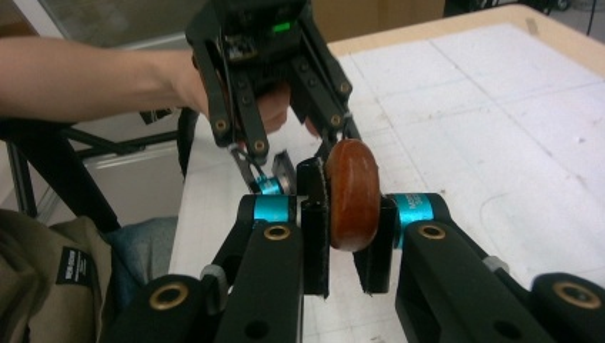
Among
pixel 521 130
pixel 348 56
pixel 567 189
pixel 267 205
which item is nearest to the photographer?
pixel 267 205

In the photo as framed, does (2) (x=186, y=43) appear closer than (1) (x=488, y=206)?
No

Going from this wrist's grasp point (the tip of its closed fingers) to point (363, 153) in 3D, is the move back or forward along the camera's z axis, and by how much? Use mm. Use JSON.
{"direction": "back", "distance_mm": 27}

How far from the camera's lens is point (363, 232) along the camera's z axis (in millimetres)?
79

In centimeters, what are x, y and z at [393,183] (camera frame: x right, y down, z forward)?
(8.9, 1.3, 30.5)

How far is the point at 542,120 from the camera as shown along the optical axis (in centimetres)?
33.2

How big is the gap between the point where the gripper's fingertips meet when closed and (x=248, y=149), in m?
0.064

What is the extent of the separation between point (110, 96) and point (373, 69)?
0.343 meters

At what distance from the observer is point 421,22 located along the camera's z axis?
1.803 meters

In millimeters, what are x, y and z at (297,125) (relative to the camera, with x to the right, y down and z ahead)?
(-7, -58, 395)

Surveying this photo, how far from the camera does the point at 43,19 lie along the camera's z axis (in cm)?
202.5

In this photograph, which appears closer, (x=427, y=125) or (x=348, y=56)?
(x=427, y=125)

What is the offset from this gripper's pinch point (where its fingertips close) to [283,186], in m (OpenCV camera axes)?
(-0.019, 0.001, 0.045)

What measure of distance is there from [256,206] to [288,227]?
0.065ft

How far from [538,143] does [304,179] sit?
1.065 ft

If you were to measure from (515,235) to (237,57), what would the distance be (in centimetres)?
24.9

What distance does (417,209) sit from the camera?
0.084 metres

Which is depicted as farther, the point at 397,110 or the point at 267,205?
the point at 397,110

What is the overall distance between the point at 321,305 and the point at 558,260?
0.589 ft

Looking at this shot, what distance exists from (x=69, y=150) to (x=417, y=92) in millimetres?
493

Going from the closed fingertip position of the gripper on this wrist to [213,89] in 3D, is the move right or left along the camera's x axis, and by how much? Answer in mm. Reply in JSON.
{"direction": "left", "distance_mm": 58}

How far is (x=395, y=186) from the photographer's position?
302 mm

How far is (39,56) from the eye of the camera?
0.974 feet

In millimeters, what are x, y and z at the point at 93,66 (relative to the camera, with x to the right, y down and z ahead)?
(-198, -99, 291)

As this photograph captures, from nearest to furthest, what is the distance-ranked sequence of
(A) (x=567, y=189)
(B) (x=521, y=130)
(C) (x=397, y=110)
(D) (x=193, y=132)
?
(A) (x=567, y=189) → (B) (x=521, y=130) → (C) (x=397, y=110) → (D) (x=193, y=132)

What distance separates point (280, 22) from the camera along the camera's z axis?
170mm

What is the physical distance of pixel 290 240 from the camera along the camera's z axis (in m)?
0.067
